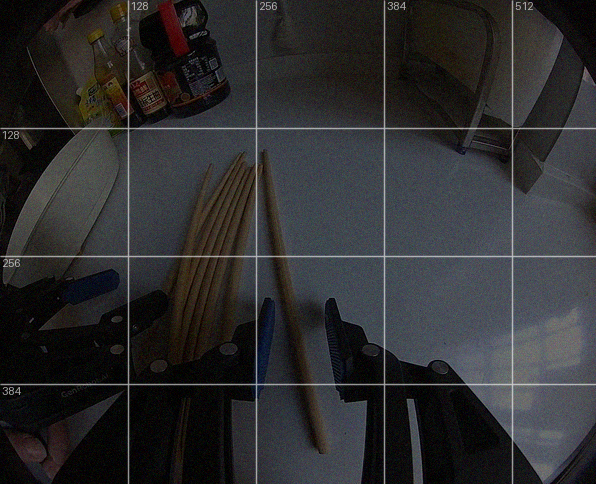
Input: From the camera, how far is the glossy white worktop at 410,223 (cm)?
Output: Roughly 14.9 cm.
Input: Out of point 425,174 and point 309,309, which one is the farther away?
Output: Point 425,174, it's more distant.
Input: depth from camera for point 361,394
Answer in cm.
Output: Depth: 6.8 cm.
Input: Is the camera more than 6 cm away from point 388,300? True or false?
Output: True
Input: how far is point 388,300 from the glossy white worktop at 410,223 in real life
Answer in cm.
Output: Roughly 5.9 cm in a straight line.
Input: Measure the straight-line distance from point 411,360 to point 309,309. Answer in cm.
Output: The distance is about 6.8 cm.
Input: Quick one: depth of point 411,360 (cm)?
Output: About 11.0 cm from the camera.
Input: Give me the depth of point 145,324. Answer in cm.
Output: It's roughly 10.9 cm from the lens.
